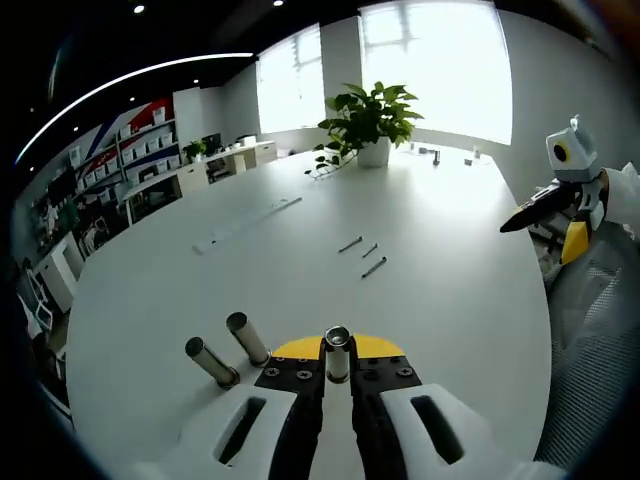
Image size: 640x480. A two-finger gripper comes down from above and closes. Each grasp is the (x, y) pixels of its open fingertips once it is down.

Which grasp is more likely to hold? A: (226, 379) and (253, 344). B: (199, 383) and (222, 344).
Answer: B

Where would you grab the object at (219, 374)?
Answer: [[196, 378], [225, 348]]

